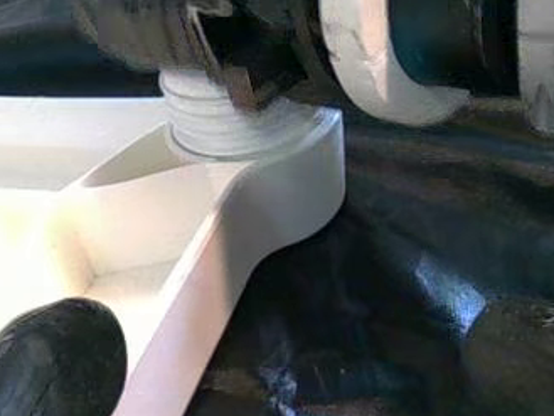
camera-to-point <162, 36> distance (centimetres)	13.7
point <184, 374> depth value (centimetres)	16.3
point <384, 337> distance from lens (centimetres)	18.0
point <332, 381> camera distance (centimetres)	17.2
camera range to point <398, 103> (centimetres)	11.9
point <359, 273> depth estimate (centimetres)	20.1
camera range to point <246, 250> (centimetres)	19.8
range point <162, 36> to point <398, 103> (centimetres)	4.9
